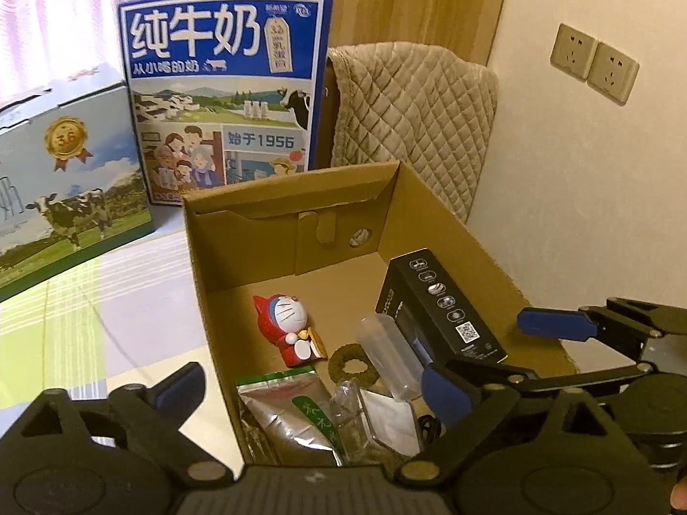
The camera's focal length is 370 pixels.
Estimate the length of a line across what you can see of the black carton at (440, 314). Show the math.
True span ~ 6.4 cm
Opposite edges: (407, 341), (464, 296)
Span in the image = sqrt((464 - 407)**2 + (341 - 296)**2) = 73 px
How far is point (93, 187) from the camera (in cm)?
33.6
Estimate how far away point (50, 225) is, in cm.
32.7
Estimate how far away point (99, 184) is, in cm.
33.8
